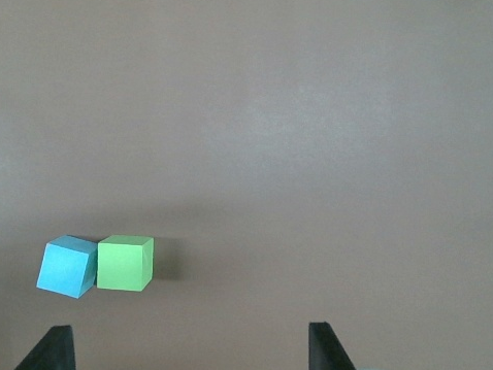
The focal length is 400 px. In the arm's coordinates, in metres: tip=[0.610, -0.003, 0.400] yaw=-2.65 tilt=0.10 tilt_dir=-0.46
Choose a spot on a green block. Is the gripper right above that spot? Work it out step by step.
Green block: at (124, 255)
Going straight down, the gripper lands at: (225, 215)
Error right in the picture ≈ -0.128 m
Error up in the picture ≈ -0.042 m
Picture right, in the arm's axes = (cos(yaw), sin(yaw)) = (cos(-2.65), sin(-2.65)) = (-0.882, -0.472)
Picture up, in the arm's axes = (-sin(yaw), cos(yaw)) = (0.472, -0.882)
Move = error right × picture right + error up × picture up = -0.128 × (-0.882, -0.472) + (-0.042) × (0.472, -0.882) = (0.093, 0.097) m
Target = tip + move = (0.610, -0.003) + (0.093, 0.097) = (0.703, 0.094) m
Distance to move = √(0.093² + 0.097²) = 0.134 m
Lined up (within 0.02 m)? 0.134 ≥ 0.02, so no
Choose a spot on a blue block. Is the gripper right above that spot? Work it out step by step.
Blue block: at (68, 269)
Going straight down, the gripper lands at: (225, 215)
Error right in the picture ≈ -0.204 m
Error up in the picture ≈ -0.062 m
Picture right, in the arm's axes = (cos(yaw), sin(yaw)) = (cos(-2.65), sin(-2.65)) = (-0.882, -0.472)
Picture up, in the arm's axes = (-sin(yaw), cos(yaw)) = (0.472, -0.882)
Move = error right × picture right + error up × picture up = -0.204 × (-0.882, -0.472) + (-0.062) × (0.472, -0.882) = (0.151, 0.151) m
Target = tip + move = (0.610, -0.003) + (0.151, 0.151) = (0.761, 0.148) m
Distance to move = √(0.151² + 0.151²) = 0.214 m
Lined up (within 0.02 m)? 0.214 ≥ 0.02, so no
